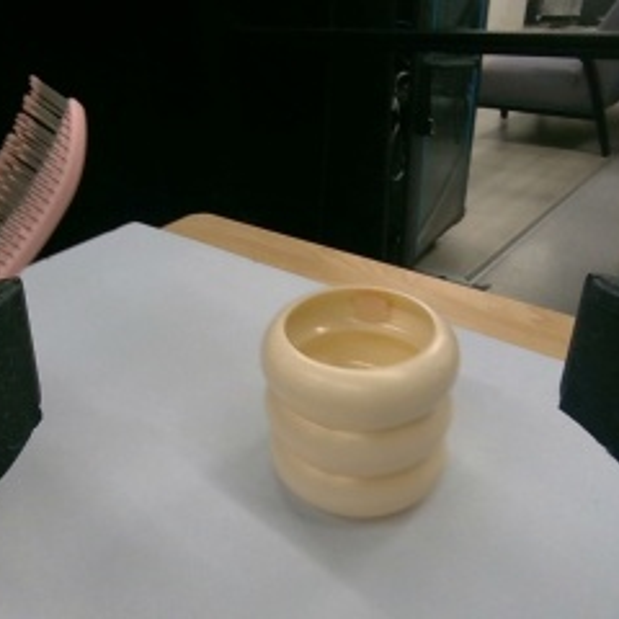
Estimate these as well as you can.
The cup measures 4 inches across.
The brush is at a depth of 10 inches.
